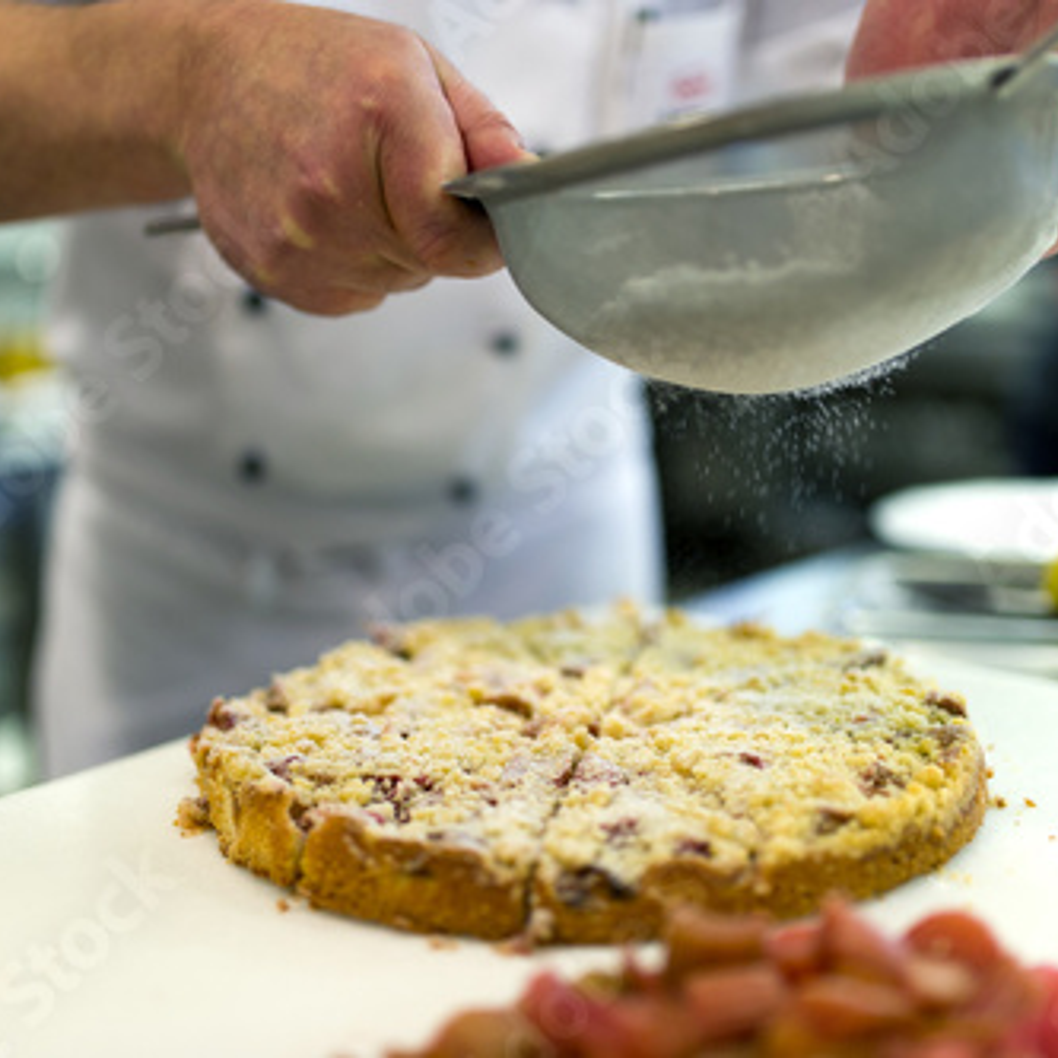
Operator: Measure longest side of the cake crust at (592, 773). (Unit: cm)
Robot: Roughly 30.0 centimetres.
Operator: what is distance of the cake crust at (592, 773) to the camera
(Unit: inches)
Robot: The cake crust at (592, 773) sits about 32.0 inches away.
